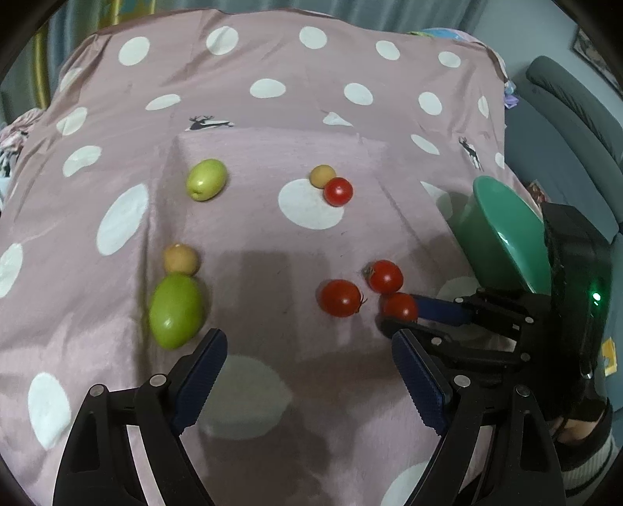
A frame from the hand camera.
### Is the surface at (332, 269) less than 300 mm away from where the picture was taken? Return a boolean.
True

### How far away does the surface at (470, 162) sit from the point where this was shot?
From where the picture was taken, the surface at (470, 162) is about 443 mm away.

### How far is the surface at (197, 101) from where the picture was taken?
The z-distance from the camera to the surface at (197, 101) is 321 mm.

### Estimate how far from the lens the surface at (240, 394) is.
The range from the camera to the surface at (240, 394) is 131 mm.

### please estimate depth for the surface at (199, 320)
The image puts the surface at (199, 320) at a depth of 139 mm.

### Estimate the distance that separates the surface at (470, 162) and the surface at (223, 384).
distance from the surface at (470, 162) to the surface at (223, 384) is roughly 630 mm

### Camera distance of the surface at (223, 384)?
The camera's distance to the surface at (223, 384) comes out to 134 mm.

